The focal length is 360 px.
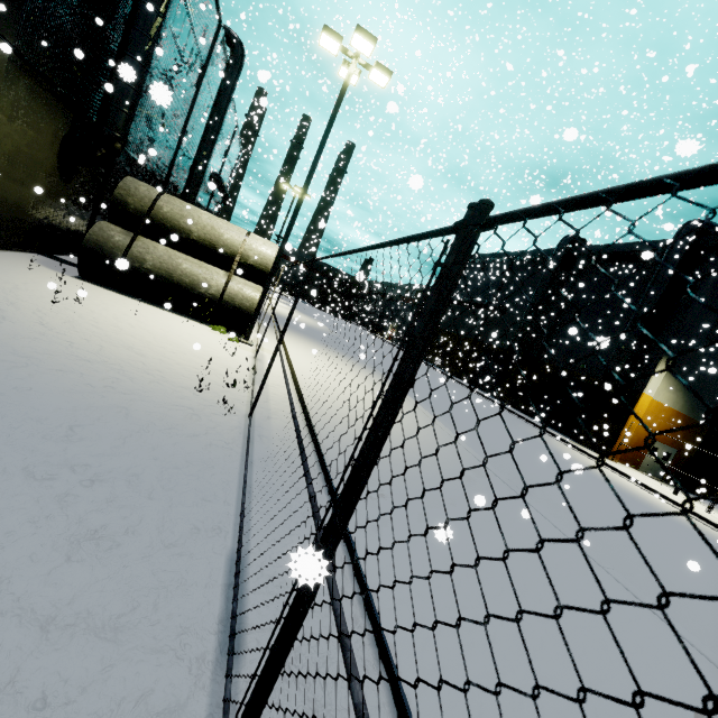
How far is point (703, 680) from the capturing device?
1.52ft

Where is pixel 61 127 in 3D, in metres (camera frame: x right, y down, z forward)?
(-9.67, -7.52, 11.66)

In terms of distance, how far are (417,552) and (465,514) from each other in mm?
1980

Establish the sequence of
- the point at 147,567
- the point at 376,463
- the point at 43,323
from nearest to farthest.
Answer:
the point at 376,463
the point at 147,567
the point at 43,323

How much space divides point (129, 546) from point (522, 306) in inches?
1577

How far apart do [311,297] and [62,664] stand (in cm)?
7575

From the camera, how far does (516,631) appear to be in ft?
12.0

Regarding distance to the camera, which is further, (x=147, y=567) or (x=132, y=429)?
(x=132, y=429)

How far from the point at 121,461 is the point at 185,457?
0.72 meters

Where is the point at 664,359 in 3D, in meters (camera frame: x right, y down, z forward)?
(19.88, 0.04, 23.34)

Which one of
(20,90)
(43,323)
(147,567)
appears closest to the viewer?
(147,567)

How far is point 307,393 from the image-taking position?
908 cm

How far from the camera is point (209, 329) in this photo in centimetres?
1227

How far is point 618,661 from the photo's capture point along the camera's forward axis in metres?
3.92

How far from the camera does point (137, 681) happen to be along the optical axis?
2.11m

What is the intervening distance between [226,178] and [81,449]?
46.1 metres

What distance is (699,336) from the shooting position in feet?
79.9

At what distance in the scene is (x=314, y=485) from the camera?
5133 mm

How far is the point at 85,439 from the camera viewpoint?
158 inches

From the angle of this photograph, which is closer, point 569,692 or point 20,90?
point 569,692

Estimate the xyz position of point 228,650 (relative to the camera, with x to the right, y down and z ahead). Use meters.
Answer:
(-0.90, 2.00, 2.46)

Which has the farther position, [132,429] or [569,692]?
[132,429]

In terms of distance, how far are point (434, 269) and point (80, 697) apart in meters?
2.91
